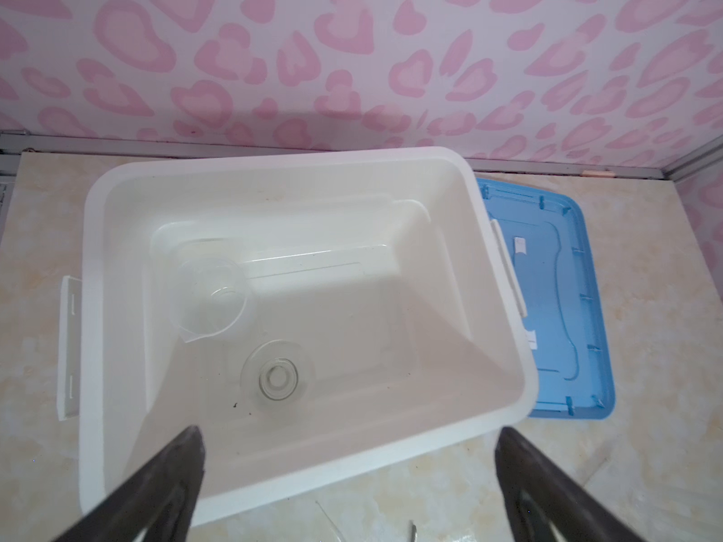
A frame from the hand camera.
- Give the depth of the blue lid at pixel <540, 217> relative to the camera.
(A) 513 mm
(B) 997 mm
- A
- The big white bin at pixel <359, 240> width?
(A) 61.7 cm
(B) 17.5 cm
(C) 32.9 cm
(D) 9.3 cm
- C
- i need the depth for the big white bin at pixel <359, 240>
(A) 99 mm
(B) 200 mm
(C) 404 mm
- C
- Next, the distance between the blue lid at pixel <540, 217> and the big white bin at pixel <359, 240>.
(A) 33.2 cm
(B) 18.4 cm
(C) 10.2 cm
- A
